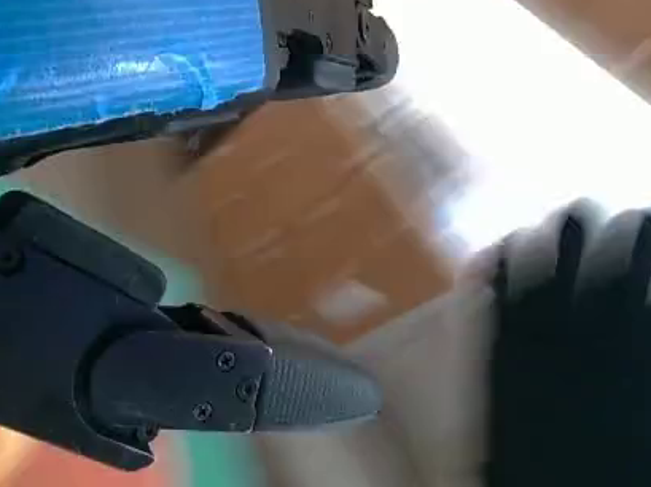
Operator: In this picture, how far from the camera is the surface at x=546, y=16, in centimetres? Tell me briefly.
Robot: The depth of the surface at x=546, y=16 is 214.4 cm.
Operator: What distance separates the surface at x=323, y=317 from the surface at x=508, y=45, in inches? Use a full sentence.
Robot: The actual distance between the surface at x=323, y=317 and the surface at x=508, y=45 is close to 49.0 in.
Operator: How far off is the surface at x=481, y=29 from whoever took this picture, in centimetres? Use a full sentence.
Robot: Along the camera's viewing axis, the surface at x=481, y=29 is 245.7 cm out.
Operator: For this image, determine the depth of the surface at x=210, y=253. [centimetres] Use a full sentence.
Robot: The distance from the camera to the surface at x=210, y=253 is 245.2 cm.
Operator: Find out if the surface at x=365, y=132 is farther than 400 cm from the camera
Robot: no
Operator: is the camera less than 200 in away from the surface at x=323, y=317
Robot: yes
